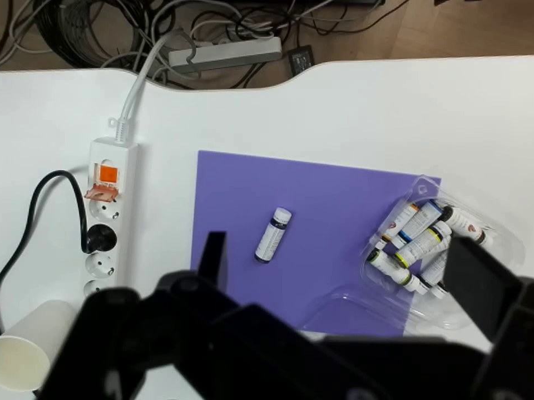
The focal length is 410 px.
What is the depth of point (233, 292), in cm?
60.0
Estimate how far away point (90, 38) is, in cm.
136.1
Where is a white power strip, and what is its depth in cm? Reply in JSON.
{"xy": [127, 161], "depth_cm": 51.9}
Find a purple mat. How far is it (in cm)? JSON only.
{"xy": [243, 183], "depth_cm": 54.7}
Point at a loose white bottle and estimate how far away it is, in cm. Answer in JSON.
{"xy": [273, 236], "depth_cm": 53.9}
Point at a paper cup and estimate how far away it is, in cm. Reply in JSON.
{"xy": [16, 361], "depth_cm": 51.0}
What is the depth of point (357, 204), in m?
0.55
